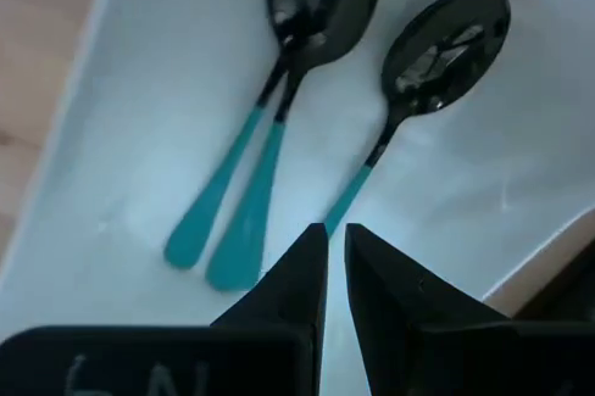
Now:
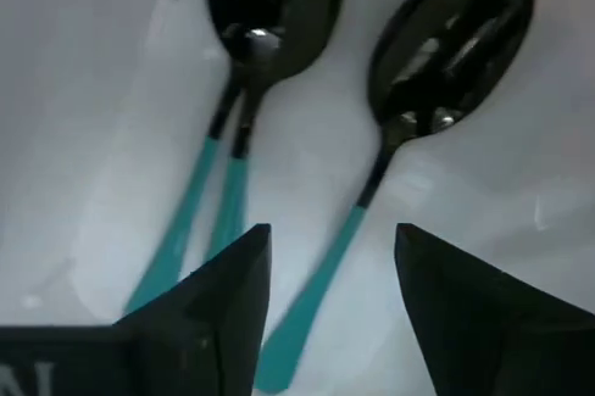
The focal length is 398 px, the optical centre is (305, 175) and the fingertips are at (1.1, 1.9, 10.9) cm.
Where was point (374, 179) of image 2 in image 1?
[380, 145]
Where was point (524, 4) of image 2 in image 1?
[503, 25]
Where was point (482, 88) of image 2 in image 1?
[467, 83]
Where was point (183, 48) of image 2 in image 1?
[240, 30]
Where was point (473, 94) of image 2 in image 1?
[459, 87]
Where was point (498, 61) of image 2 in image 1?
[480, 64]
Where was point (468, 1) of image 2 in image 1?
[460, 24]
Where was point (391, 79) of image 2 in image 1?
[400, 73]
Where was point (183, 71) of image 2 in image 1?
[240, 49]
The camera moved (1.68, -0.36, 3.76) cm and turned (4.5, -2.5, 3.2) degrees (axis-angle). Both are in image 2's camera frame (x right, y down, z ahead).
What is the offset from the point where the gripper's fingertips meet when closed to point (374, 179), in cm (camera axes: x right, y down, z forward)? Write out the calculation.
Same point in image 1: (380, 145)
Lens distortion: small
Without the rotation = (380, 145) rotated by (-4.5, 2.5, -3.2) degrees = (397, 172)
Disparity in x = 397 − 374 = 23 px
Pixels from centre = 397 − 305 = 92 px
Depth = (focal length × move right − pixels from centre × move ahead) ÷ disparity = (398 × 1.68 − 92 × 3.76) ÷ 23 = (668.64 − 345.92) ÷ 23 = 322.72 ÷ 23 = 14.0 cm
Right of the camera = (x − centre x) × depth ÷ focal length = (374 − 305) × 14.0 ÷ 398 = 2.4 cm
Down from the camera = (y − centre y) × depth ÷ focal length = (179 − 175) × 14.0 ÷ 398 = 0.1 cm
From the fingertips = (right, down, depth) − fingertips = (2.4, 0.1, 14.0) − (1.1, 1.9, 10.9) = (1.3, -1.8, 3.1) cm
Between the fingers? no
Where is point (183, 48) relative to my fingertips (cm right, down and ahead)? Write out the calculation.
Same point in image 1: (240, 30)
Lens distortion: small
Without the rotation = (240, 30) rotated by (-4.5, 2.5, -3.2) degrees = (252, 69)
Disparity in x = 252 − 183 = 69 px
Pixels from centre = 252 − 305 = -53 px
Depth = (focal length × move right − pixels from centre × move ahead) ÷ disparity = (398 × 1.68 − (-53) × 3.76) ÷ 69 = (668.64 − (-199.28)) ÷ 69 = 867.92 ÷ 69 = 12.6 cm
Right of the camera = (x − centre x) × depth ÷ focal length = (183 − 305) × 12.6 ÷ 398 = -3.9 cm
Down from the camera = (y − centre y) × depth ÷ focal length = (48 − 175) × 12.6 ÷ 398 = -4.0 cm
From the fingertips = (right, down, depth) − fingertips = (-3.9, -4.0, 12.6) − (1.1, 1.9, 10.9) = (-5.0, -5.9, 1.7) cm
Between the fingers? no
